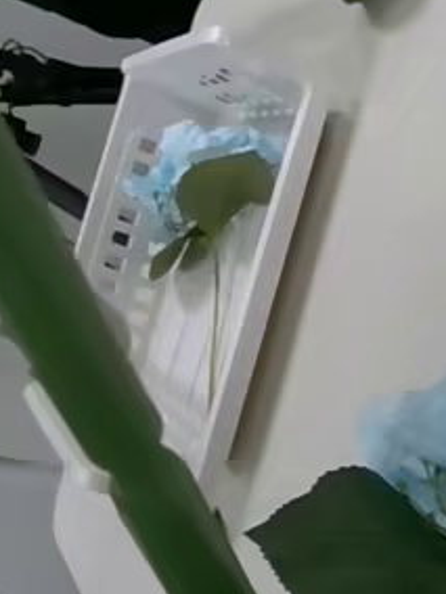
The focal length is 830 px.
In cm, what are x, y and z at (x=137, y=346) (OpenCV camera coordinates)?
(-9.0, 4.9, 87.2)

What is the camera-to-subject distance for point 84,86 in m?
1.28

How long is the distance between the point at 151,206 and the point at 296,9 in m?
0.23

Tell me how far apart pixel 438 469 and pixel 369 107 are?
327mm

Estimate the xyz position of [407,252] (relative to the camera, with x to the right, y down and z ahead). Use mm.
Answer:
(118, -30, 530)

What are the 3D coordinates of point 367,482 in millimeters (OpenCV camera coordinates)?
(66, 83, 389)

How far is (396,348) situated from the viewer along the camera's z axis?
520 millimetres

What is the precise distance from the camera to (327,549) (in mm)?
363

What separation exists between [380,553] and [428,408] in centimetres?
6.2

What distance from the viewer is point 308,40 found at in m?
0.73

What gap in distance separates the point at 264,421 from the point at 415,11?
1.069 feet

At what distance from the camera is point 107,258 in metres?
0.85

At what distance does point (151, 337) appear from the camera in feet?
2.84

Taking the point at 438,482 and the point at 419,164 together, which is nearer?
the point at 438,482

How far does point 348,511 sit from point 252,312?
0.27 m

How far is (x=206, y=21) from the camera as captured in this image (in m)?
1.00

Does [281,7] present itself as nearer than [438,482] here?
No

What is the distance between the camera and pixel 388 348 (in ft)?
1.73

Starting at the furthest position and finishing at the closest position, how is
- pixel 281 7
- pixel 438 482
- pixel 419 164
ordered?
pixel 281 7 → pixel 419 164 → pixel 438 482

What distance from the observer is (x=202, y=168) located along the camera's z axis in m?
0.66

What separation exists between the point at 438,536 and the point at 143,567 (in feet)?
1.52

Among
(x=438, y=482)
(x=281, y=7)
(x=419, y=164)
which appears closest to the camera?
(x=438, y=482)
